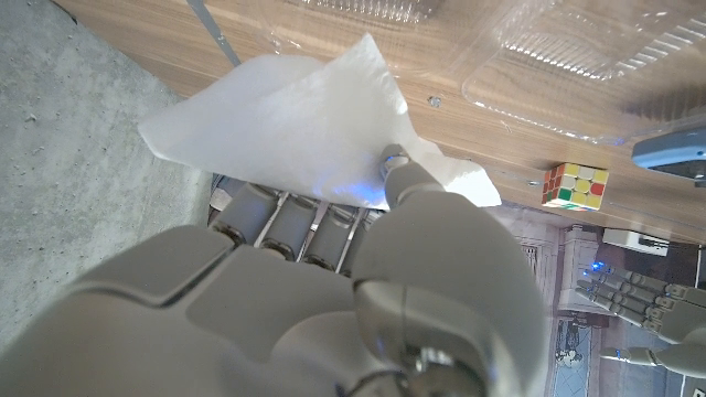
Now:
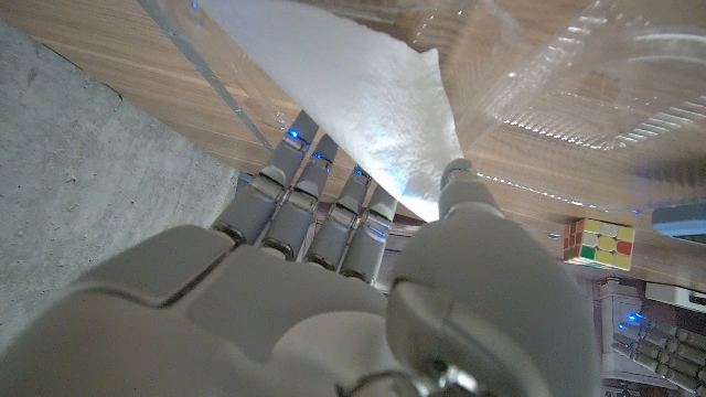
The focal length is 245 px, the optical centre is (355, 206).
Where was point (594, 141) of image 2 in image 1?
[594, 71]
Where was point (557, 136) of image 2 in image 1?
[560, 64]
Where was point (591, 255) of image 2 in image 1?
[568, 196]
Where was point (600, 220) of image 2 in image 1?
[579, 163]
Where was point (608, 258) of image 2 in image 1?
[582, 199]
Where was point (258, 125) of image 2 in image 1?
[243, 58]
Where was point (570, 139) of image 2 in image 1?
[573, 68]
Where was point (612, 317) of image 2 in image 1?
[573, 259]
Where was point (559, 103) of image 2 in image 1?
[569, 23]
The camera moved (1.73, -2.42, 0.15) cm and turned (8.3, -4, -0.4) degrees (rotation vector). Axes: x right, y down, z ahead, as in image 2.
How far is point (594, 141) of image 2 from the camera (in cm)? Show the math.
Match in image 1: (594, 71)
Lens distortion: small, but non-square pixels can throw off triangulation
Depth ~ 20.7 cm
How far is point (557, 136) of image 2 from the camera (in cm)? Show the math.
Match in image 1: (560, 64)
Lens distortion: small, but non-square pixels can throw off triangulation
Depth ~ 21.2 cm
